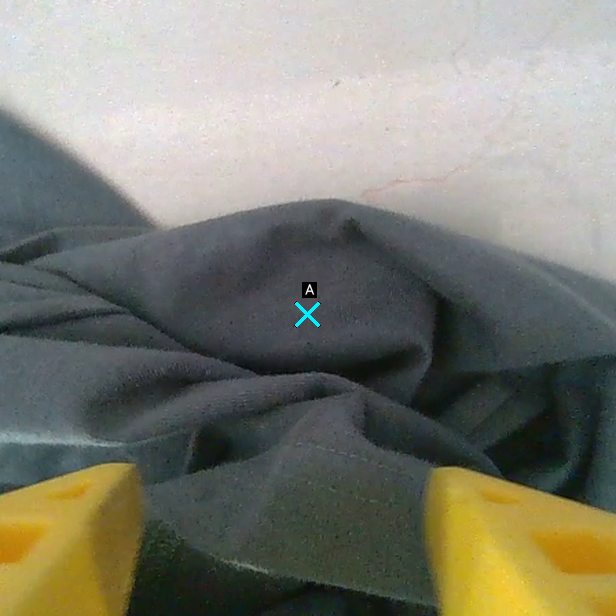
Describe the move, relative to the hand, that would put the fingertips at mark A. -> Should be 0.2 in to the right, 0.1 in up and 2.3 in forward.
